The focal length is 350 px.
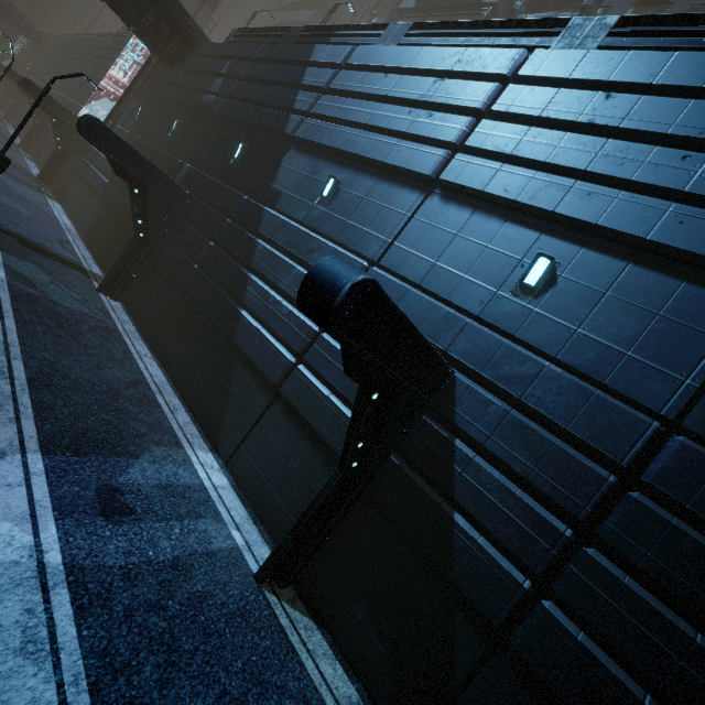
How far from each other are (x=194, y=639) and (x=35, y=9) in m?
125

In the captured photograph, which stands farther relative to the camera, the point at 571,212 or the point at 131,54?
the point at 131,54

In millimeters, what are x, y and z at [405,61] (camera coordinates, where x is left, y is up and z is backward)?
(-1490, 8124, -9828)

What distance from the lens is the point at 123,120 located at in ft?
69.5

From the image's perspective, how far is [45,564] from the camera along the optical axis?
4.18 metres

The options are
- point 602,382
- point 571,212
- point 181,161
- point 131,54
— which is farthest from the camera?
point 131,54

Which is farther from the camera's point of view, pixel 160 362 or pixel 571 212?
pixel 160 362

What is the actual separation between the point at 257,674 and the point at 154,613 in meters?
1.59

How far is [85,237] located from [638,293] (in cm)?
2244

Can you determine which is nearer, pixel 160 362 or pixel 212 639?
pixel 212 639

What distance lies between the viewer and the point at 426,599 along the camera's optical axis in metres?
5.55

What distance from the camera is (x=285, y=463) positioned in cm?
765

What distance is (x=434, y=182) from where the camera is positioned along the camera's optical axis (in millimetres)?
8195

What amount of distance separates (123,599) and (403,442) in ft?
14.7

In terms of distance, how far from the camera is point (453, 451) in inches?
231

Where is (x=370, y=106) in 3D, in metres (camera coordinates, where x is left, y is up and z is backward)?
(-0.51, 6.94, -9.93)

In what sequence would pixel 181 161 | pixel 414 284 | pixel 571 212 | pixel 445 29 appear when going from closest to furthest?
pixel 571 212
pixel 414 284
pixel 445 29
pixel 181 161

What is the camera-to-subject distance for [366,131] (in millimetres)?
9703

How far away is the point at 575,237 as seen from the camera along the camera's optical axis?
6.27 meters

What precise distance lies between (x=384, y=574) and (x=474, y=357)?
158 inches

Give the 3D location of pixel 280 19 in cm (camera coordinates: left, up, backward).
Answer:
(871, 4023, -4256)

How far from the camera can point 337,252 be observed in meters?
8.67

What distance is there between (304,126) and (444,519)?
38.5ft
